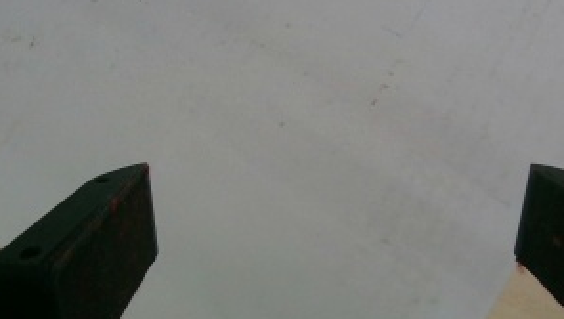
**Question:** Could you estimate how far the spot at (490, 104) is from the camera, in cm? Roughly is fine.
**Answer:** Estimated at 23 cm.

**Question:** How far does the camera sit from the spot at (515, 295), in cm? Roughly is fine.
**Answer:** About 22 cm.

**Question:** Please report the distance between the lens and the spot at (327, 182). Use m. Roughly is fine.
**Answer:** 0.24 m, roughly.

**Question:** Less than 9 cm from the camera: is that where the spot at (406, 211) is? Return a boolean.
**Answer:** False

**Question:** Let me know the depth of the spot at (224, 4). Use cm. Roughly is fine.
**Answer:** Estimated at 27 cm.

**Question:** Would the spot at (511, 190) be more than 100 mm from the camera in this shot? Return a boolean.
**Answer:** True

